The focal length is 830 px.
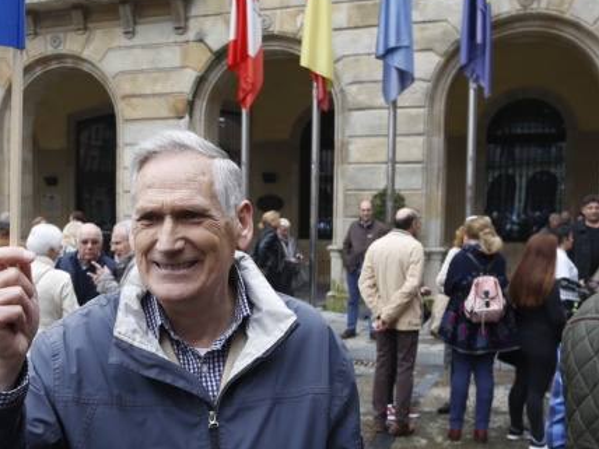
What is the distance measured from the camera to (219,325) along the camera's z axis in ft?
5.79

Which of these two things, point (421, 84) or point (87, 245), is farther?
point (421, 84)

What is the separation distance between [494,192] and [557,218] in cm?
581

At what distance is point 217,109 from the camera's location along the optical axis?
15112mm

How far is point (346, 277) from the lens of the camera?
12950mm

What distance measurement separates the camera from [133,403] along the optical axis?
5.10ft

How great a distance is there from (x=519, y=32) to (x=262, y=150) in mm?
7081

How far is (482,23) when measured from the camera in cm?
1189

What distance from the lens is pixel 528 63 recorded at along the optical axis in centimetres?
1707

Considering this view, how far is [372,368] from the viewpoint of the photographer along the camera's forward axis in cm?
1017

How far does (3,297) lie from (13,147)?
53cm

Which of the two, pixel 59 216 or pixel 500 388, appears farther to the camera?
pixel 59 216

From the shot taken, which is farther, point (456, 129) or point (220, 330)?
point (456, 129)

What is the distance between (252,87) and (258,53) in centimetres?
55

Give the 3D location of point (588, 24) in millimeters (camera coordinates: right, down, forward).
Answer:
(4127, -2883, 13251)

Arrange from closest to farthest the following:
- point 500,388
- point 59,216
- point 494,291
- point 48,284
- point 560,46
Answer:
point 48,284 < point 494,291 < point 500,388 < point 560,46 < point 59,216

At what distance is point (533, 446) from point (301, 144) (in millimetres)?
13302

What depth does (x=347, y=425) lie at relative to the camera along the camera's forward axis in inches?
70.2

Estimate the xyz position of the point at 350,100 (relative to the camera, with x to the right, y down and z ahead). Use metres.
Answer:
(0.77, -1.99, 13.97)

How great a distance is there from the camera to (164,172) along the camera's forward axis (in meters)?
1.71

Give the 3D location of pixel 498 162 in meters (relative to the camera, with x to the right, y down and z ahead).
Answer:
(4.05, -1.24, 18.39)

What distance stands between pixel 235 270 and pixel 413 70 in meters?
10.8

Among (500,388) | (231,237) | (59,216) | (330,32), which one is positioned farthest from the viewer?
(59,216)
